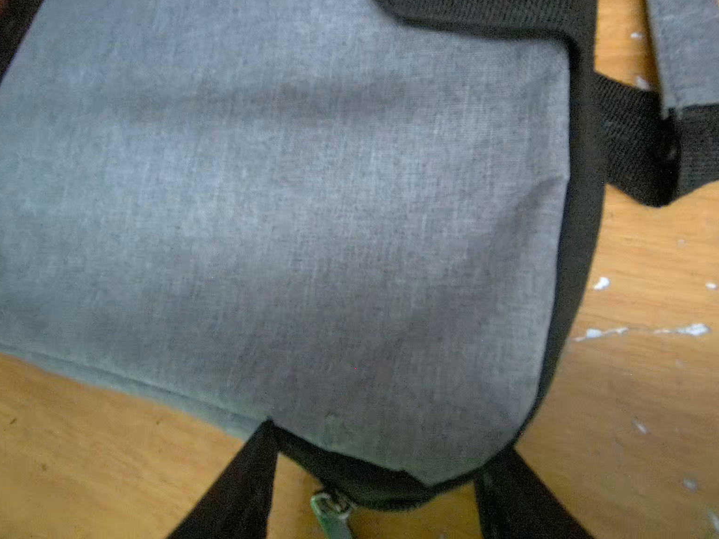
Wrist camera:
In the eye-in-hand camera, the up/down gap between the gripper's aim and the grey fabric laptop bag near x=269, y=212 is 52mm up.
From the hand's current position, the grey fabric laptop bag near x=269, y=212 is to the left.
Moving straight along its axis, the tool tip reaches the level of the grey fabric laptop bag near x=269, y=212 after 41mm.
